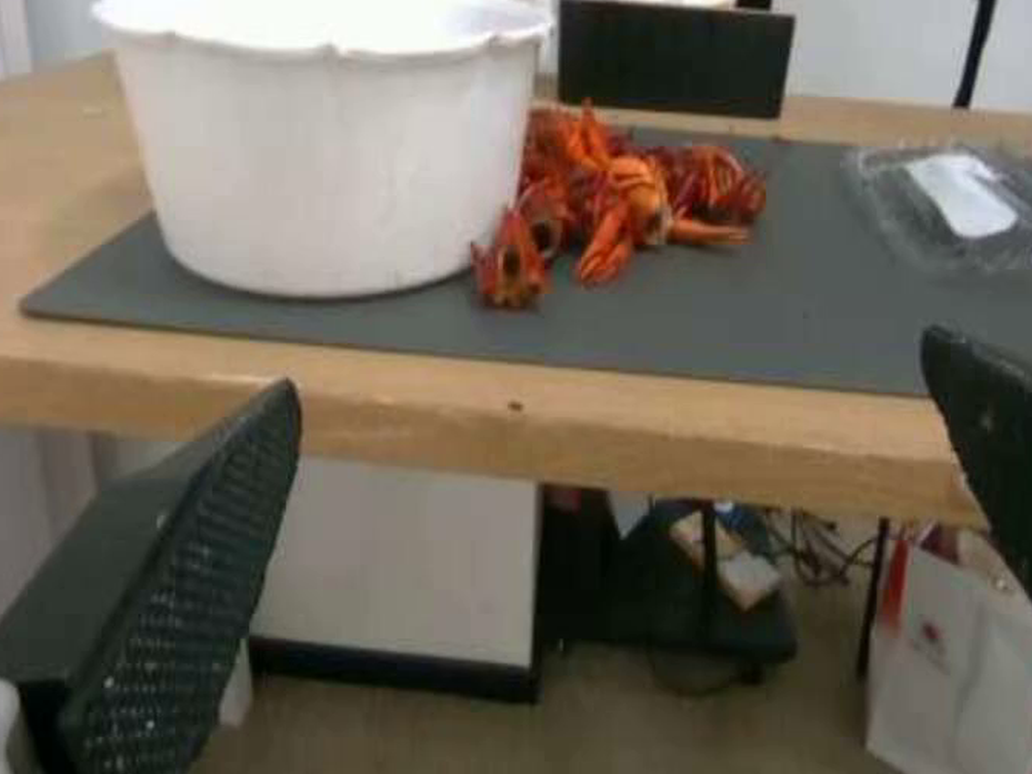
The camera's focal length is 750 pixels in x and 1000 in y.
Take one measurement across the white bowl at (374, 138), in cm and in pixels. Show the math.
Actual size ≈ 17.5 cm
Opposite edges: (139, 138), (522, 138)
Size in the image = 522 - 139 = 383 px
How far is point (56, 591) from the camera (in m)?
0.076
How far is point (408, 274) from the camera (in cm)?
35.0
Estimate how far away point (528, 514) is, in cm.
109.8
